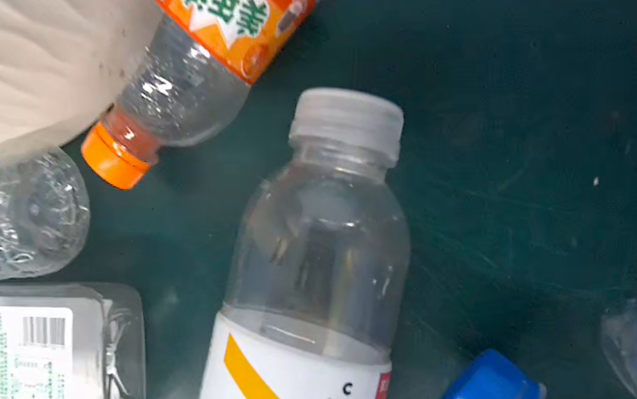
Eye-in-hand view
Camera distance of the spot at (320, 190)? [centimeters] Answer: About 19.8 centimeters
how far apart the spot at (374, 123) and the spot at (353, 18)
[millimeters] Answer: About 67 millimeters
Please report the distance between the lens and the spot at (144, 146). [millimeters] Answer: About 226 millimeters
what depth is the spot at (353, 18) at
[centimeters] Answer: About 24.6 centimeters
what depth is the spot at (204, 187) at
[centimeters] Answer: About 25.8 centimeters
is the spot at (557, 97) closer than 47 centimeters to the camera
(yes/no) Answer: Yes
